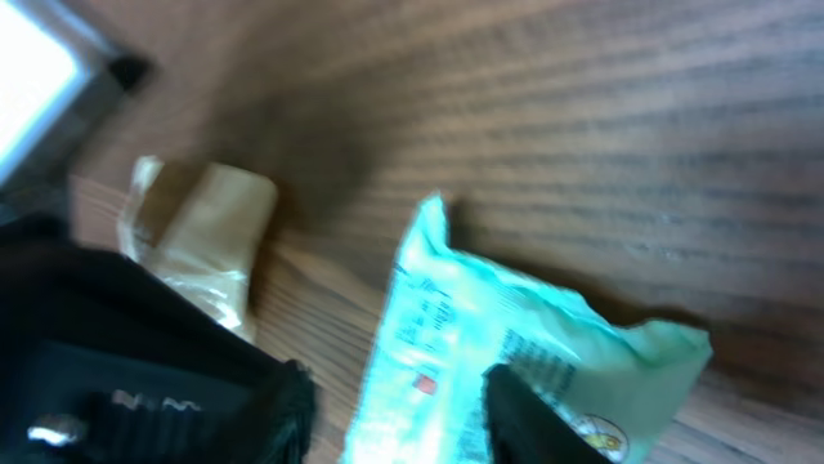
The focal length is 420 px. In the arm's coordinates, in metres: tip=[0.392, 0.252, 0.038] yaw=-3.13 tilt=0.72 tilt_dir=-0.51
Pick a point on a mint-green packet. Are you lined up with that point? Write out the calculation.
Mint-green packet: pixel (477, 316)
Spot straight below the gripper: (451, 357)
Error right in the image ~ 0.007 m
Error up in the image ~ 0.012 m
Image right, in the arm's axes = (cos(yaw), sin(yaw)) = (cos(-3.13), sin(-3.13)) = (-1.000, -0.012)
Image up, in the arm's axes = (-sin(yaw), cos(yaw)) = (0.012, -1.000)
Move = error right * image right + error up * image up = 0.007 * (-1.000, -0.012) + 0.012 * (0.012, -1.000) = (-0.007, -0.012) m
New position = tip + move = (0.392, 0.252) + (-0.007, -0.012) = (0.385, 0.240) m
Distance to move = sqrt((-0.007)**2 + (-0.012)**2) = 0.014 m
Lined up (within 0.02 m)? 0.014 < 0.02, so yes
